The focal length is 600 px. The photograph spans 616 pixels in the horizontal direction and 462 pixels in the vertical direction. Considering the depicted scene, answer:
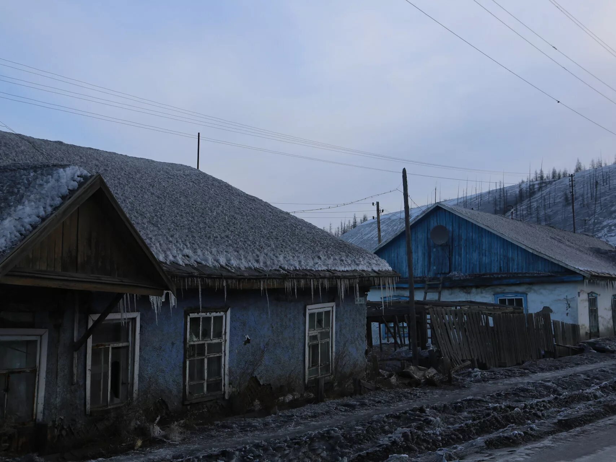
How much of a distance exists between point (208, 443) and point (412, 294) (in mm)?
8675

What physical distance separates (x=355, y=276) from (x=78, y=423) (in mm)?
6261

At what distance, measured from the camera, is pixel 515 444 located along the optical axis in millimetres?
7538

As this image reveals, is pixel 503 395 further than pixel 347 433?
Yes

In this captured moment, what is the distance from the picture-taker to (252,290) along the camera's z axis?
10.4 metres

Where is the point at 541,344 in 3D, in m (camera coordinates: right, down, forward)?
(7.21, 3.51, 18.47)

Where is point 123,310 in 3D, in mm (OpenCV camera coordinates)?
(-2491, 1077, 8141)

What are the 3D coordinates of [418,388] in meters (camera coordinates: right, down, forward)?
(2.32, 3.33, 12.67)

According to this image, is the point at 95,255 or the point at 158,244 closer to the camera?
the point at 95,255

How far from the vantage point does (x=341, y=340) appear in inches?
493

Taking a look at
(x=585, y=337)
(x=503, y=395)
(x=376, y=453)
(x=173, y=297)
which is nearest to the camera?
(x=376, y=453)

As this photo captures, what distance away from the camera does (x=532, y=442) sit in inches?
301

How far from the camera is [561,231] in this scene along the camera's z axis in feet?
115

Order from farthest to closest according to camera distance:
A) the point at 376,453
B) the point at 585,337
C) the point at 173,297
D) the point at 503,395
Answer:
the point at 585,337 → the point at 503,395 → the point at 173,297 → the point at 376,453

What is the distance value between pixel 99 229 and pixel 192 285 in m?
1.84

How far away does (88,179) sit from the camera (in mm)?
6848

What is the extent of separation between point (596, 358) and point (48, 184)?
55.1 ft

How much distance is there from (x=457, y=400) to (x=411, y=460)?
13.4 feet

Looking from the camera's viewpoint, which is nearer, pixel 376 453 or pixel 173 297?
pixel 376 453

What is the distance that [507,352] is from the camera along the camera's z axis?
16.7 meters

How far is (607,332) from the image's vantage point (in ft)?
80.5

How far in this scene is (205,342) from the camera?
9549mm

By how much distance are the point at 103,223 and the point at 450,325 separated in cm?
1028
